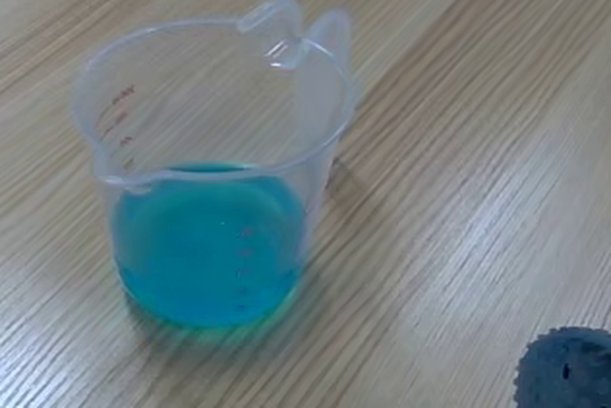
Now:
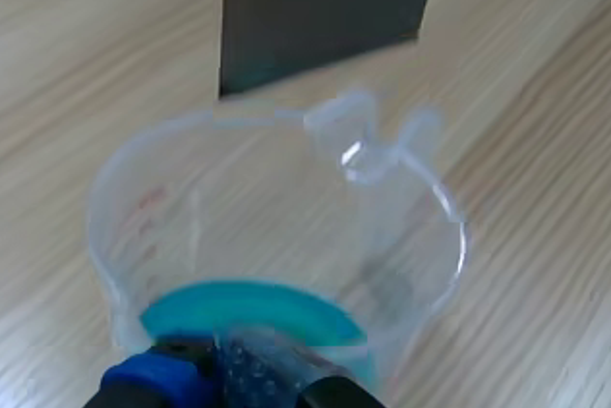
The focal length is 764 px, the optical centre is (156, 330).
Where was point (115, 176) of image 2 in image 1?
[93, 74]
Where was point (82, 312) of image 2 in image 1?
[77, 204]
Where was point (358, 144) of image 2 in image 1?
[283, 41]
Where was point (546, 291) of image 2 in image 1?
[457, 166]
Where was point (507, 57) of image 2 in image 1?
out of view
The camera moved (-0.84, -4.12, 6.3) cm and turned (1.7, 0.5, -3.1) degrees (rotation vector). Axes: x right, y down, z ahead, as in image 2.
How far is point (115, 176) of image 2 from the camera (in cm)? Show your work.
In image 1: (93, 74)
Lens distortion: small
Without the rotation = (93, 74) rotated by (-1.7, -0.5, 3.1) degrees = (100, 96)
Disparity in y = 96 − 176 = -80 px
Pixels from centre = 96 − 330 = -234 px
Depth = (focal length × move down − pixels from centre × move ahead) / disparity = (764 × (-4.12) − (-234) × 6.3) / (-80) = (-3147.68 − (-1474.2)) / (-80) = -1673.48 / (-80) = 20.9 cm
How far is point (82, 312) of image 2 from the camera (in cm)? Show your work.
In image 1: (77, 204)
Lens distortion: small
Without the rotation = (77, 204) rotated by (-1.7, -0.5, 3.1) degrees = (77, 223)
Disparity in y = 223 − 312 = -89 px
Pixels from centre = 223 − 330 = -107 px
Depth = (focal length × move down − pixels from centre × move ahead) / disparity = (764 × (-4.12) − (-107) × 6.3) / (-89) = (-3147.68 − (-674.1)) / (-89) = -2473.58 / (-89) = 27.8 cm
